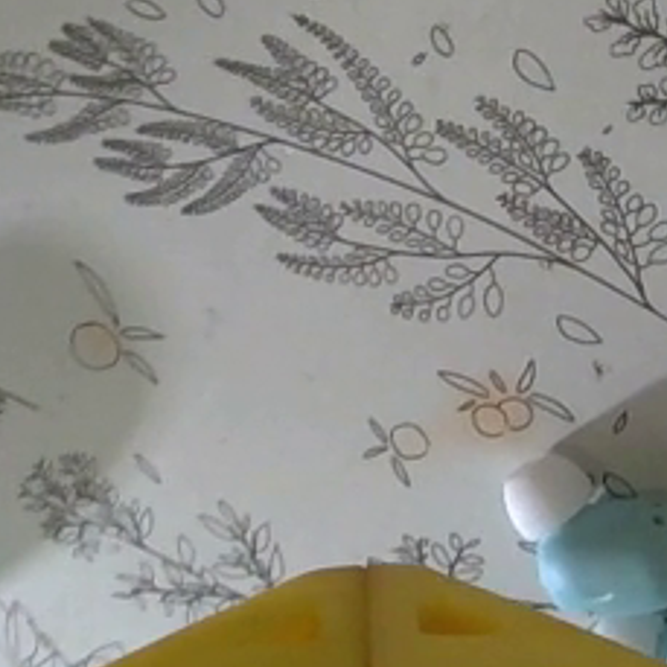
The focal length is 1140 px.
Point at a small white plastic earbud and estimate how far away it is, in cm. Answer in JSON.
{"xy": [549, 490], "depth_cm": 15.8}
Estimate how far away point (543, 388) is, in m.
0.163
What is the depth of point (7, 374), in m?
0.187
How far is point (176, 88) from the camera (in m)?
0.170
